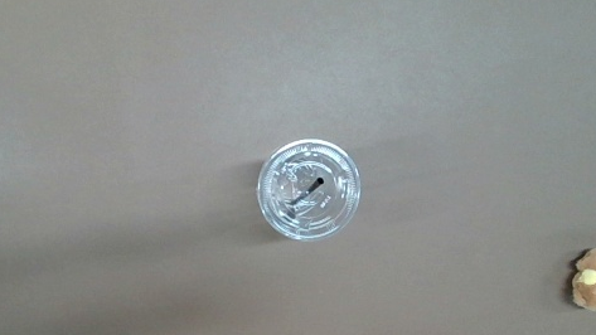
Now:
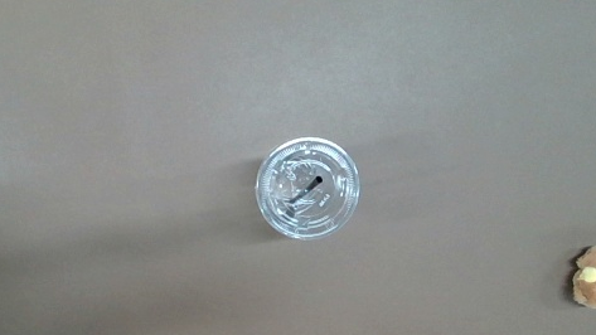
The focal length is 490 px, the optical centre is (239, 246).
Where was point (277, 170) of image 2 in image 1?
[279, 172]
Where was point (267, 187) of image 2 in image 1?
[269, 188]
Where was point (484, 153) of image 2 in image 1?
[484, 155]
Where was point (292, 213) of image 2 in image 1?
[294, 214]
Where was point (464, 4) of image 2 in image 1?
[464, 8]
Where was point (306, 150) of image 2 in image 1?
[307, 152]
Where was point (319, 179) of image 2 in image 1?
[320, 181]
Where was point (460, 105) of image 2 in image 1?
[460, 108]
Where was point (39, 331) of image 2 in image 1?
[41, 332]
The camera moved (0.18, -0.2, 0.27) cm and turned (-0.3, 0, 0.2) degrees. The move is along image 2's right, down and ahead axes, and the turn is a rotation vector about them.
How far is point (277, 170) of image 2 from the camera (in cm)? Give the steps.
Same point in image 1: (279, 172)
Lens distortion: small
With the camera's turn undone = (279, 172) rotated by (0.3, 0, -0.2) degrees = (279, 169)
Shift in x = 279 - 277 = 2 px, too small to triangulate
Estimated depth ~ 47.2 cm
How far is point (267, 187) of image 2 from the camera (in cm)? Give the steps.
Same point in image 1: (269, 188)
Lens distortion: small
With the camera's turn undone = (269, 188) rotated by (0.3, 0, -0.2) degrees = (269, 185)
Shift in x = 269 - 267 = 2 px, too small to triangulate
Estimated depth ~ 47.5 cm
